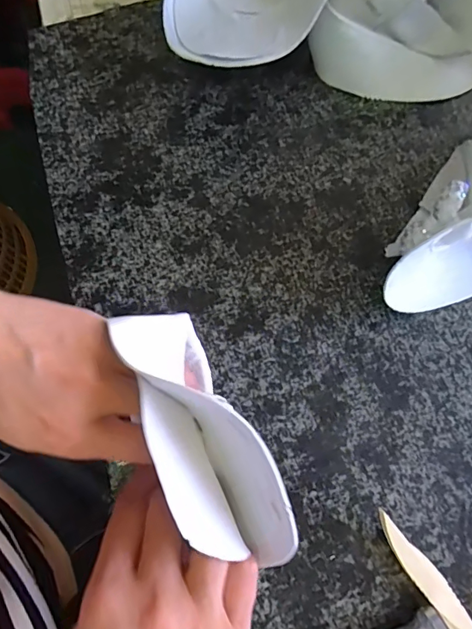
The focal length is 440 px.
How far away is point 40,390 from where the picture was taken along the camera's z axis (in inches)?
7.92

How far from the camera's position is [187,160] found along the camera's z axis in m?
0.352

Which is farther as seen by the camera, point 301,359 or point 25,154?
point 25,154

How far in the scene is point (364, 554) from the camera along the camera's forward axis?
0.892 ft

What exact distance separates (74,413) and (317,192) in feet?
0.810

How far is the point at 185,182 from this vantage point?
1.137 feet

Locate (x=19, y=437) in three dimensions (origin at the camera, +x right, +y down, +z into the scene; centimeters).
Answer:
(-10.2, 5.8, 20.4)

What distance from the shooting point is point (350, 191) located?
1.147ft

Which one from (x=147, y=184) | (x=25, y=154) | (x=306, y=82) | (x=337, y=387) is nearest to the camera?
(x=337, y=387)

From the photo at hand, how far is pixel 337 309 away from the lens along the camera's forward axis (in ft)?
1.048

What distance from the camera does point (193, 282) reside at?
321mm

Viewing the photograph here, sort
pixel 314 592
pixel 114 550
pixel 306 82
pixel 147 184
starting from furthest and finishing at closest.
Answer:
pixel 306 82 > pixel 147 184 > pixel 314 592 > pixel 114 550

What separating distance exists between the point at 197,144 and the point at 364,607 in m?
0.342

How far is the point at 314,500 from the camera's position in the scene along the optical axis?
0.280 meters

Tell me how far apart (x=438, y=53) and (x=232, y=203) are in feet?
0.679

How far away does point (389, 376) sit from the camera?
1.004 ft

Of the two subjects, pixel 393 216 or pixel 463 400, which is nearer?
pixel 463 400

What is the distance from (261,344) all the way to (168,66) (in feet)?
0.867

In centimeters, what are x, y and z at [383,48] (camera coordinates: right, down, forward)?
(11.8, -21.4, 34.9)

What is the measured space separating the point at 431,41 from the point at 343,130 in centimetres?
9.1

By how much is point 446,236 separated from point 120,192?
239mm

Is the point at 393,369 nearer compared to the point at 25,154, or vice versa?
the point at 393,369

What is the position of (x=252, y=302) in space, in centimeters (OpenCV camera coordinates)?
(1.1, -0.9, 31.8)
